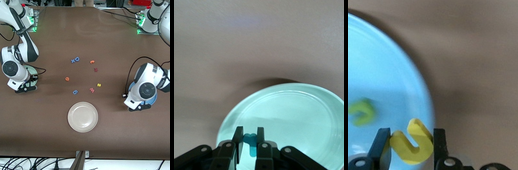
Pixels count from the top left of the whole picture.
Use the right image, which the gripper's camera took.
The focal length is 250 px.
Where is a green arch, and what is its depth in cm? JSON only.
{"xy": [361, 110], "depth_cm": 23.3}
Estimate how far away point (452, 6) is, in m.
0.206
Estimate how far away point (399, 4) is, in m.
0.209
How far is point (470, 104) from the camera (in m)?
0.231
